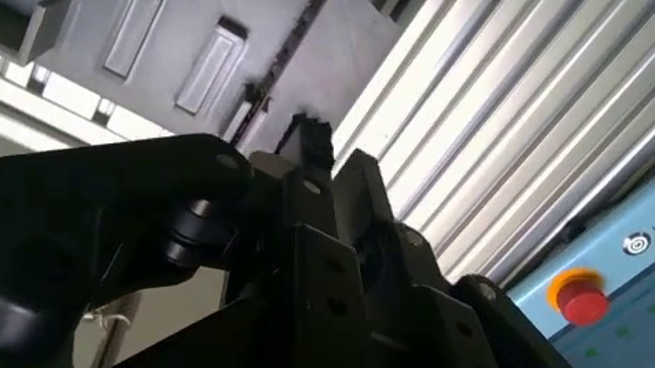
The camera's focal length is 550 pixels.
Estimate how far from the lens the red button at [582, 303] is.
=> 13.4 inches
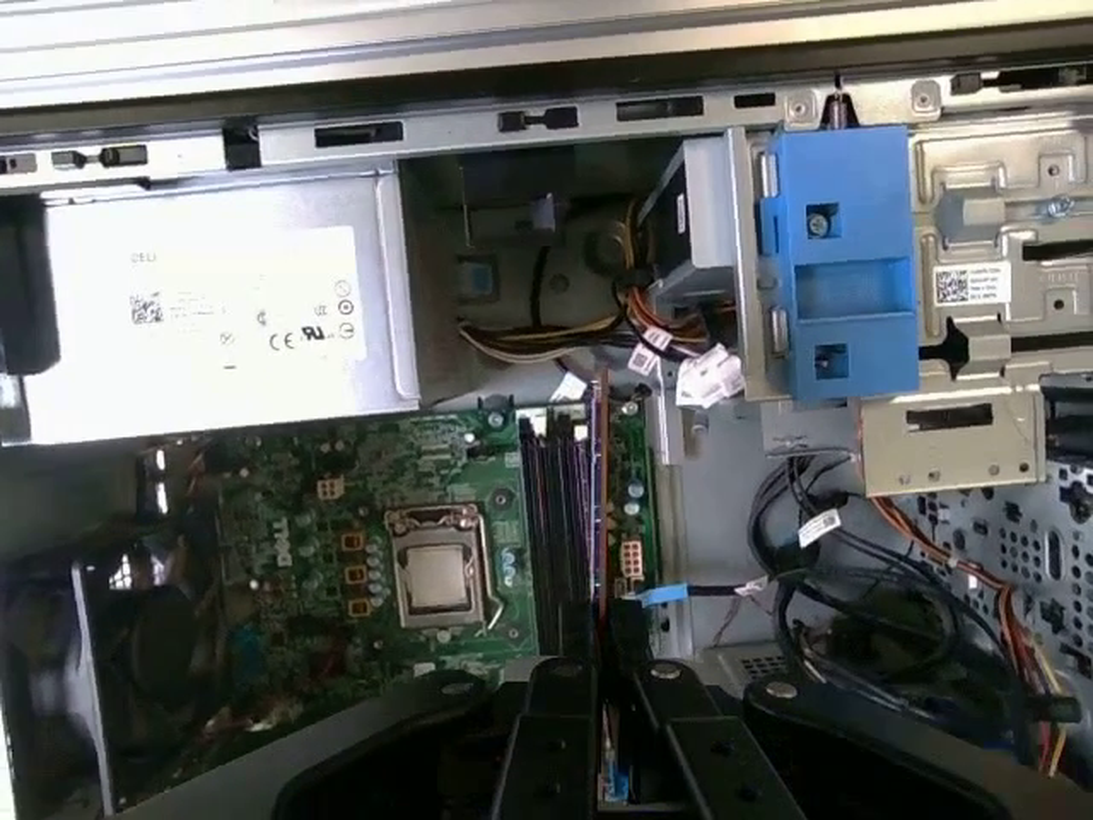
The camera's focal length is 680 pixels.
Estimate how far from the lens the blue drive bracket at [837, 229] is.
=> 8.2 inches
